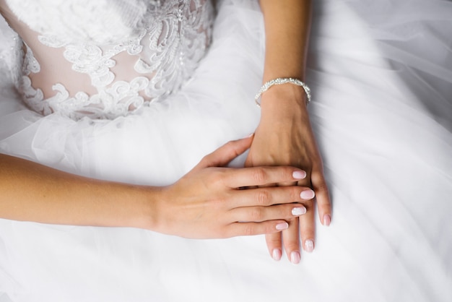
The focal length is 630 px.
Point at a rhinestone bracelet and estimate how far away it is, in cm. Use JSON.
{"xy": [280, 82], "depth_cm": 69.2}
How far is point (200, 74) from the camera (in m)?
0.75
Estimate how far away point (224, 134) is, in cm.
67.6
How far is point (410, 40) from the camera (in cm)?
73.8
